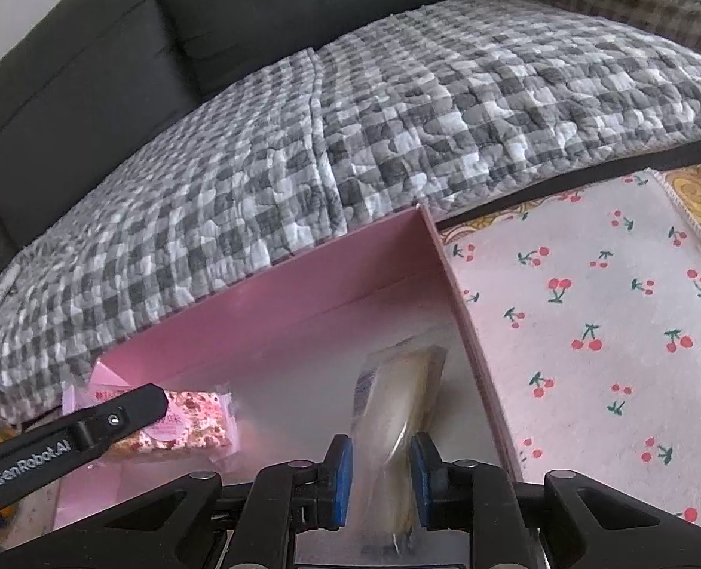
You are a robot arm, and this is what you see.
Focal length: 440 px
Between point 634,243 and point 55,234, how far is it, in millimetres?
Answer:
806 millimetres
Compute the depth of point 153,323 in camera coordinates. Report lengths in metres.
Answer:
0.301 metres
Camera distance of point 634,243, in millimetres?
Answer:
202 millimetres
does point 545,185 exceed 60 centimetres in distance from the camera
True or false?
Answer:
False
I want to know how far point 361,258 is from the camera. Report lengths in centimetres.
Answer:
24.6 centimetres
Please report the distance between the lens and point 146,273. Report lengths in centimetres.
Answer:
31.0 centimetres
